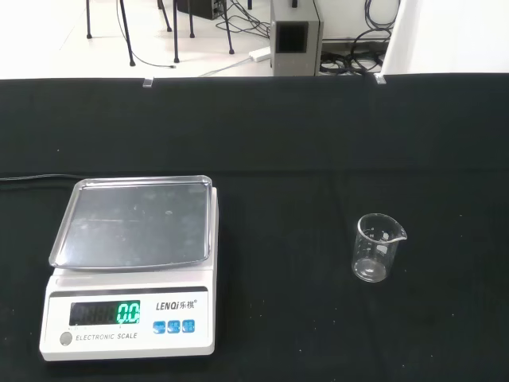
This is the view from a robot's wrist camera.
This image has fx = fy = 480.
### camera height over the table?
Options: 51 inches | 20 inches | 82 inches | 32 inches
20 inches

